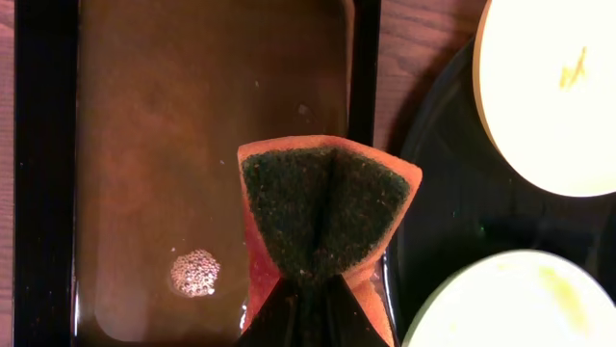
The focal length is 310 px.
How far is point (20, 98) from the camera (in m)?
0.155
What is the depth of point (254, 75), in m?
0.204
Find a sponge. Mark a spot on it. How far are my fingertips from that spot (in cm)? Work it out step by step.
Where the fingertips would meet: pixel (307, 285), depth ≈ 9.5 cm
Sponge: pixel (328, 188), depth ≈ 8.6 cm
Forward = object depth - fingertip depth = 8.6 - 9.5 = -0.9 cm
Right of the fingertips ≈ 0.6 cm
Down from the fingertips ≈ -3.0 cm
Distance = √(forward² + right² + down²) = √((-0.9)² + 0.6² + (-3.0)²) = 3.2 cm
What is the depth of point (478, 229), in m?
0.226
